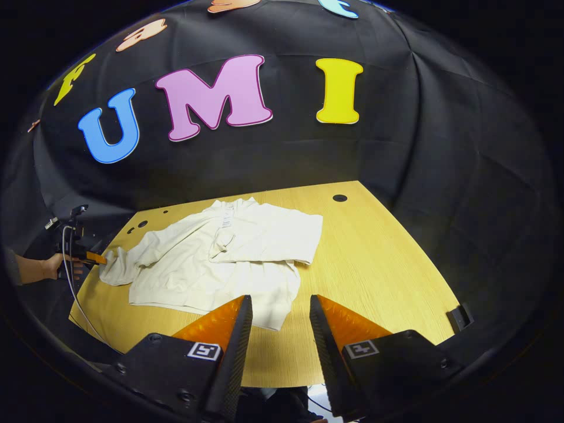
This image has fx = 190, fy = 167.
Q1. What is the distance between the camera and the spot at pixel (401, 186) (millimeters)?
A1. 725 mm

Q2. What's the camera's distance to the garment seen at (224, 258) (millimeters)?
A2. 471 mm

Q3. quick check: the spot at pixel (325, 266) or the spot at pixel (161, 248) closer to cam?
A3. the spot at pixel (325, 266)

Q4. distance from camera to the spot at pixel (420, 232) (millimeters)?
A4. 690 mm

Q5. What distance separates the spot at pixel (167, 131) from the camera (millimeters)?
A5. 509 mm

Q6. Camera distance of the spot at pixel (205, 241) (millimeters)?
A6. 556 mm

